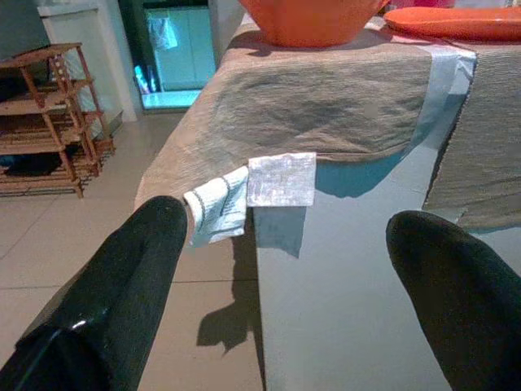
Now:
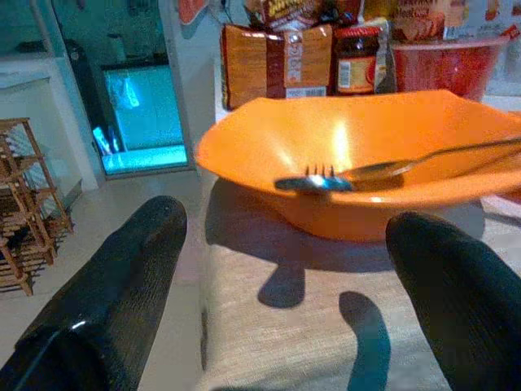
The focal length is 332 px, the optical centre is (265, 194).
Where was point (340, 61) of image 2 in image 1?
out of view
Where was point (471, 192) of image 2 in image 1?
out of view
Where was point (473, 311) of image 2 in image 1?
on the gripper
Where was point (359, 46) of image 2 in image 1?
out of view
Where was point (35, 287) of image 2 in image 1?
[84, 193]
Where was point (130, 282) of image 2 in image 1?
on the gripper
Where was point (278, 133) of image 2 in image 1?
out of view
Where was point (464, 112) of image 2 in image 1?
out of view
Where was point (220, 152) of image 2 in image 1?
out of view
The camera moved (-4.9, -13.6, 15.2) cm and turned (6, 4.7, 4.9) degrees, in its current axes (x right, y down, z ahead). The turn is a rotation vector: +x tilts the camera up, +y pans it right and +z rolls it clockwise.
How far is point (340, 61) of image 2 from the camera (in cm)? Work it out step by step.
In image 1: out of view, so can't triangulate
Estimated depth ≈ 45.8 cm
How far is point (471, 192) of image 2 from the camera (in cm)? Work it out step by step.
In image 1: out of view, so can't triangulate
Estimated depth ≈ 11.5 cm
